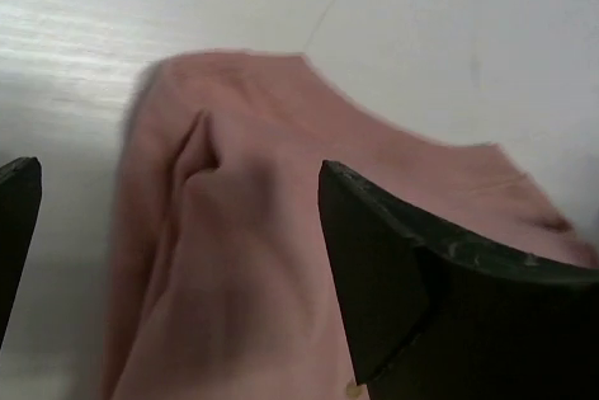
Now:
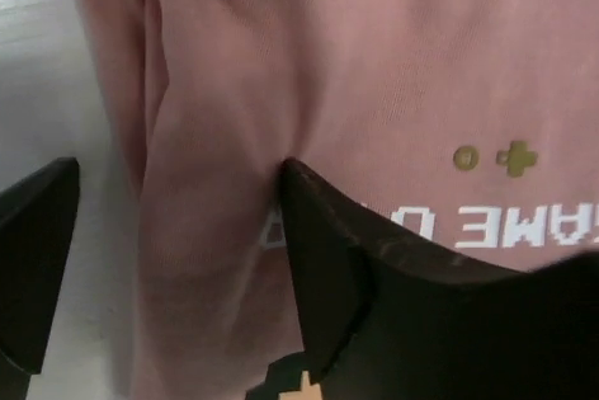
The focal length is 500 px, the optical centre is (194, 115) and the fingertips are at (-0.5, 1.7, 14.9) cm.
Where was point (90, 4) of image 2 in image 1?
[122, 216]
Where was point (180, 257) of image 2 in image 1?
out of view
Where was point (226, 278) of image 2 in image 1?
out of view
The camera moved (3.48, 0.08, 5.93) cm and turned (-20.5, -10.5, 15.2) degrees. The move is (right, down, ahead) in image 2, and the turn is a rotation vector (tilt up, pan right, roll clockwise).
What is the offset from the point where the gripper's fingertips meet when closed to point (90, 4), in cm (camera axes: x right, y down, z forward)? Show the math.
Same point in image 1: (122, 216)
Lens distortion: small
With the camera's turn undone = (122, 216) rotated by (20.5, 10.5, -15.2) degrees = (219, 40)
Shift in x = 219 - 90 = 129 px
Pixels from centre = 219 - 194 = 25 px
Depth = (focal length * move right - pixels from centre * move ahead) / shift = (500 * 3.48 - 25 * 5.93) / 129 = (1740 - 148.25) / 129 = 1591.75 / 129 = 12.3 cm
Right of the camera = (x - centre x) * depth / focal length = (90 - 194) * 12.3 / 500 = -2.6 cm
Down from the camera = (y - centre y) * depth / focal length = (4 - 115) * 12.3 / 500 = -2.7 cm
From the fingertips = (right, down, depth) - fingertips = (-2.6, -2.7, 12.3) - (-0.5, 1.7, 14.9) = (-2.1, -4.4, -2.6) cm
If I closed now, would that point be between the fingertips? no
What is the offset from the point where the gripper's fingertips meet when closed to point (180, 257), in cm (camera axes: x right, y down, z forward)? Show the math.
Same point in image 1: out of view, so can't triangulate
Depth: about 13.1 cm
Right of the camera = (x - centre x) * depth / focal length = (180 - 194) * 13.1 / 500 = -0.4 cm
Down from the camera = (y - centre y) * depth / focal length = (257 - 115) * 13.1 / 500 = 3.7 cm
From the fingertips = (right, down, depth) - fingertips = (-0.4, 3.7, 13.1) - (-0.5, 1.7, 14.9) = (0.1, 2.0, -1.8) cm
If I closed now, would that point be between the fingertips? maybe
